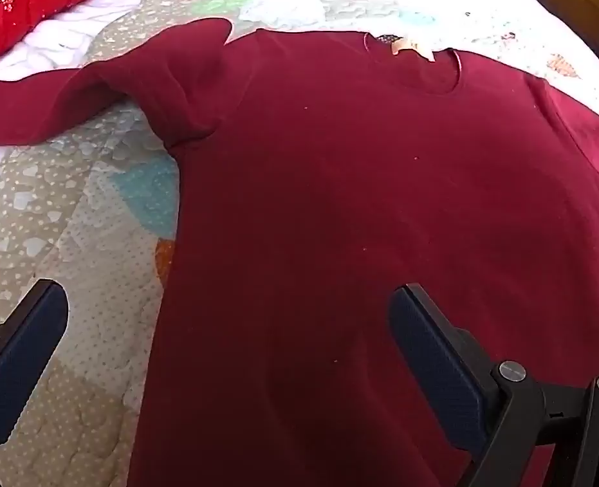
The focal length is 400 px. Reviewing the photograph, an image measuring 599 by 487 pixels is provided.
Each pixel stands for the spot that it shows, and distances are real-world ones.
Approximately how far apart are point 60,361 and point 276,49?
1.056 ft

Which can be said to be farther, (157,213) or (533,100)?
(533,100)

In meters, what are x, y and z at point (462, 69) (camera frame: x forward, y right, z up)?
(0.360, 0.176, 0.169)

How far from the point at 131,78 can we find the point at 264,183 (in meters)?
0.107

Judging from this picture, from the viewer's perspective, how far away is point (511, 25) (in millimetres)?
456

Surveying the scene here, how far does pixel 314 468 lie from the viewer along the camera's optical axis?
0.509 ft

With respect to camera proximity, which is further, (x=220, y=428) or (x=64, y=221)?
(x=64, y=221)

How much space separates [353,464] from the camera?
0.512ft

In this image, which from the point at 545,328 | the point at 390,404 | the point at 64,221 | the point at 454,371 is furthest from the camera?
the point at 64,221

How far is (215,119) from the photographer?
280mm

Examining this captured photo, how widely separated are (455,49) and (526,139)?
14.8cm

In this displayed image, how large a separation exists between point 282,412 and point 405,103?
0.861 feet

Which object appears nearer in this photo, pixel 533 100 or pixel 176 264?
pixel 176 264

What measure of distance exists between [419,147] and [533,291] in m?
0.134

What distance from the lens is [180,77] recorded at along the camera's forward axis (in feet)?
0.832

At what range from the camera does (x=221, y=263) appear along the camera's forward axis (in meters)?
0.213

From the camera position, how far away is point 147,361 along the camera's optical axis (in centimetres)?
18.7

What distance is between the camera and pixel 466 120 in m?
0.312

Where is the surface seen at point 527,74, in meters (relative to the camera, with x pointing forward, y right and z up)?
(0.369, 0.268, 0.174)

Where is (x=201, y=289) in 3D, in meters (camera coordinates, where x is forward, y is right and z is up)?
(0.203, -0.050, -0.025)

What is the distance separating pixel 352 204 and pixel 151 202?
13.0cm

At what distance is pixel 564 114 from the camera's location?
329 mm

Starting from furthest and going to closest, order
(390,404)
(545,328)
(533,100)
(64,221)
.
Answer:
(533,100) → (64,221) → (545,328) → (390,404)
